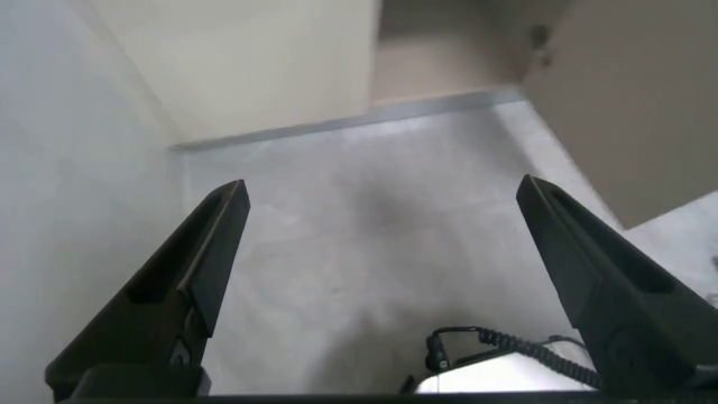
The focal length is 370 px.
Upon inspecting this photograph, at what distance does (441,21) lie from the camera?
0.840 metres

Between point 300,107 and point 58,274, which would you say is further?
point 300,107

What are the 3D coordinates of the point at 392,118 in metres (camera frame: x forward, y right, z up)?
(0.872, 0.081, 0.215)

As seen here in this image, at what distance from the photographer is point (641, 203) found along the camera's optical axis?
62.6cm

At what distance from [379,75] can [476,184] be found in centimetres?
33.0

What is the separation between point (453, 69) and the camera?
803 millimetres

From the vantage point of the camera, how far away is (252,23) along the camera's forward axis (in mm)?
510

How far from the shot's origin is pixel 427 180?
84.5cm

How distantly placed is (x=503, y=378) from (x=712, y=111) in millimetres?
454

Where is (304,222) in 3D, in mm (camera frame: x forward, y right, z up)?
(804, -117, -31)

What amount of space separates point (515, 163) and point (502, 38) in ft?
0.941

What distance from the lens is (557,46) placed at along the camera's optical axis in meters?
0.674

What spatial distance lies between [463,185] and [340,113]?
327 mm

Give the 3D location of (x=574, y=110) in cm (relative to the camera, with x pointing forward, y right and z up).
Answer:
(68.3, 41.0, 18.5)

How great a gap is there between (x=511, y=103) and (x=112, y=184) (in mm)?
870

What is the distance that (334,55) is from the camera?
1.987 feet

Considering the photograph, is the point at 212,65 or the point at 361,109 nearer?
the point at 212,65

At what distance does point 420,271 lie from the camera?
76.7 centimetres

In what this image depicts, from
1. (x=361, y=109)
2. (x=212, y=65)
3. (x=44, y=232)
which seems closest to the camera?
(x=44, y=232)

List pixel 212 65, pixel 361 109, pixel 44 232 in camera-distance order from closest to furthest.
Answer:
pixel 44 232 → pixel 212 65 → pixel 361 109

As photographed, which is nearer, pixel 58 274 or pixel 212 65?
pixel 58 274

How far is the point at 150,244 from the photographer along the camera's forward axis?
624mm

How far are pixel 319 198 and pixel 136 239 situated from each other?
36.9 centimetres
